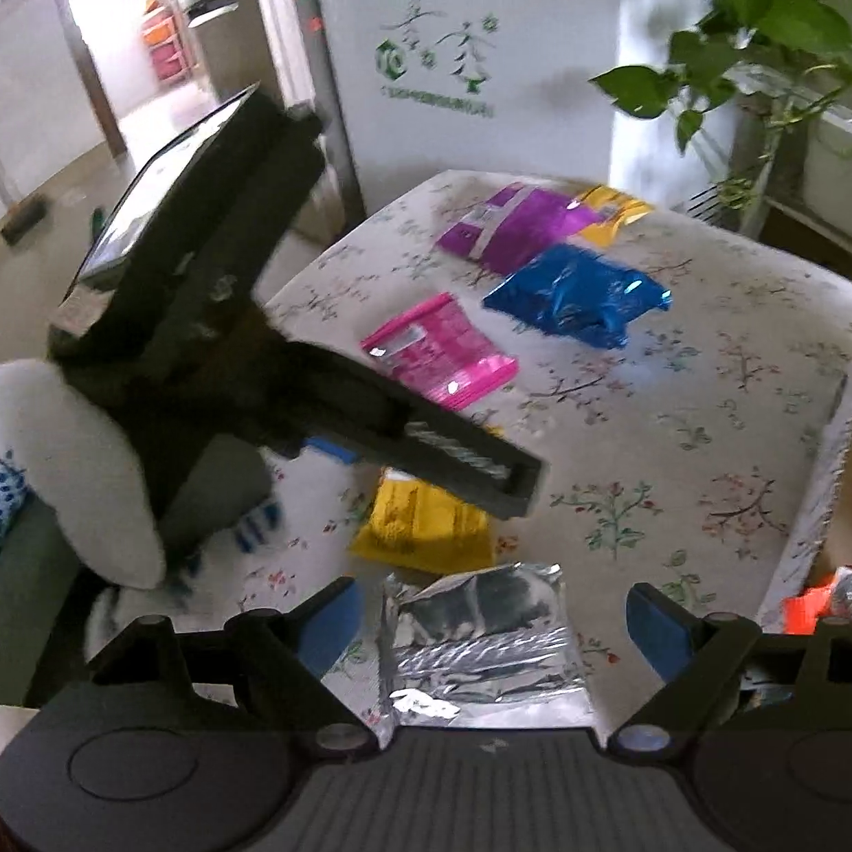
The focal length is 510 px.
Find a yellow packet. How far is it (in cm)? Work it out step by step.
Pixel: (426, 529)
Opposite edges: (369, 513), (495, 547)
Span in the image = √((495 − 369)² + (547 − 513)²) = 131 px
True span ≈ 6.2 cm
Depth = focal length × true span / span in the image = 510 × 6.2 / 131 = 24.1 cm
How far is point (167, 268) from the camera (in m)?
0.085
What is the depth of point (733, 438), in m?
0.272
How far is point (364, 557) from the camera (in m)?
0.245
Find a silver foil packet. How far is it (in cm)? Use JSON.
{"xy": [480, 639], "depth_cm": 19.7}
